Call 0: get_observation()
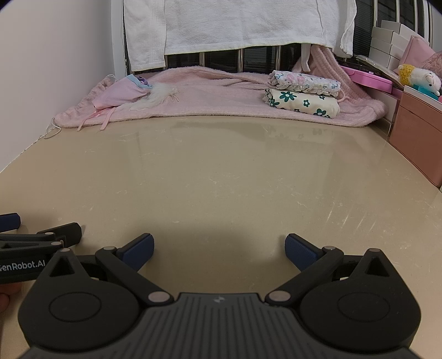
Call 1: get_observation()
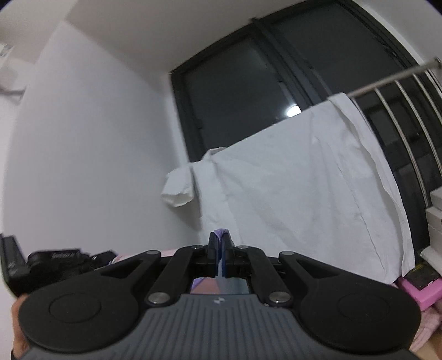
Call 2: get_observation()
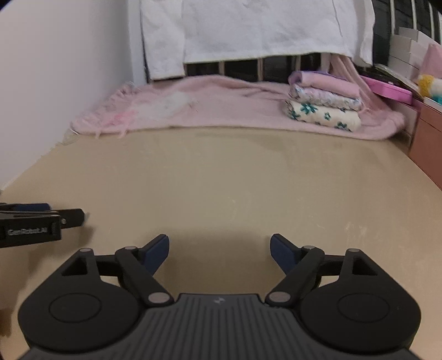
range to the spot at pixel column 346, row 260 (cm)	7
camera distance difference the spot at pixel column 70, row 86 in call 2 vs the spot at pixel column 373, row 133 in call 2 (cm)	6
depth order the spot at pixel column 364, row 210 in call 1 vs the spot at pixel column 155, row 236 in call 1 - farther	spot at pixel column 155, row 236 in call 1
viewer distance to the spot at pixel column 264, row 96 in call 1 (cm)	101
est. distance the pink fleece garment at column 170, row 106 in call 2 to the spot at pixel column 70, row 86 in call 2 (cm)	34
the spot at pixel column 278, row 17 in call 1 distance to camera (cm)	99
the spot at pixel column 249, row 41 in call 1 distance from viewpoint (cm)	110
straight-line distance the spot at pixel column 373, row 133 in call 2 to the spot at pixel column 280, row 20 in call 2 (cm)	42
